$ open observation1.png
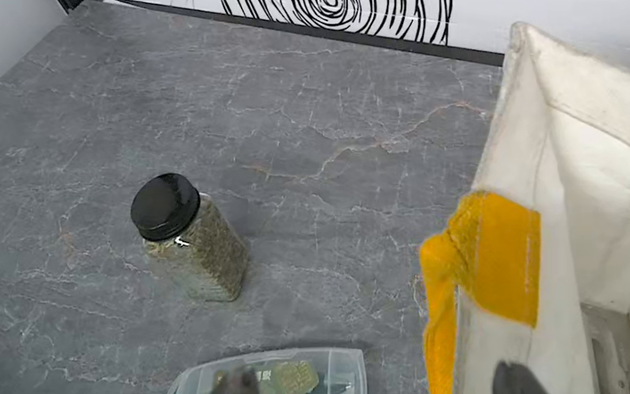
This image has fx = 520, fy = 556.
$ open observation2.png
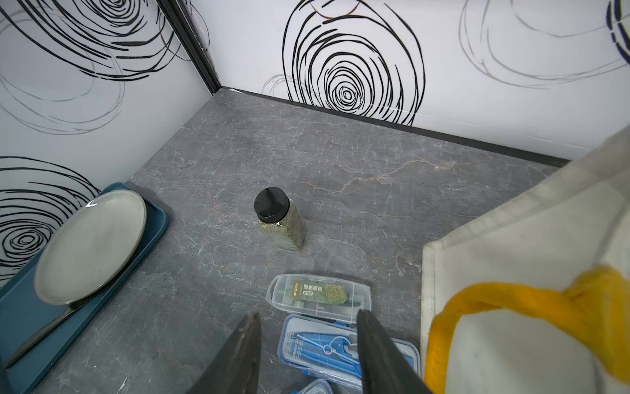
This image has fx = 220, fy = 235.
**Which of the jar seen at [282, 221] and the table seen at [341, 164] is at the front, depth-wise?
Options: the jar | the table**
the jar

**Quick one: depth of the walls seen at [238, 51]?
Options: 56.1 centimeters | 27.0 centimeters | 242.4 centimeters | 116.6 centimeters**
56.1 centimeters

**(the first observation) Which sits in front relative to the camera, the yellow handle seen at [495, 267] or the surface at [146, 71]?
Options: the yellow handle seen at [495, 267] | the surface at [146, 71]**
the yellow handle seen at [495, 267]

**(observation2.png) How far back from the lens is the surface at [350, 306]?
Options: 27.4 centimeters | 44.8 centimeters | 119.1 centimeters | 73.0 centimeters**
27.4 centimeters

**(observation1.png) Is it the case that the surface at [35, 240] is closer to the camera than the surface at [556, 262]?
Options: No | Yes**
No

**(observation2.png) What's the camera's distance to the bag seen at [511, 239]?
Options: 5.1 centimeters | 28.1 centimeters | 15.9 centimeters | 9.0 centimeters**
15.9 centimeters

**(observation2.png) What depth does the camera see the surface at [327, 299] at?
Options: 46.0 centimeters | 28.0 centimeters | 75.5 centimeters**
28.0 centimeters

